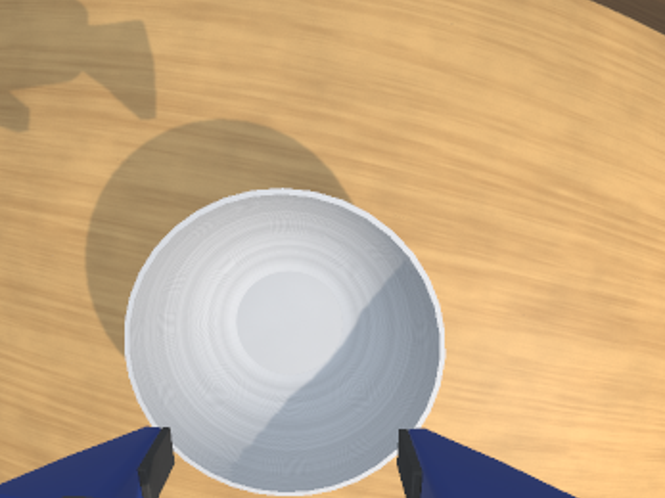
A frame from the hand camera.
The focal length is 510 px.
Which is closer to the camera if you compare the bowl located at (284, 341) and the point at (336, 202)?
point at (336, 202)
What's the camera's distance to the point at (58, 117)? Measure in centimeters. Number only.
31.2
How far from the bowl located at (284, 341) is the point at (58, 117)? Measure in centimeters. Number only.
22.1
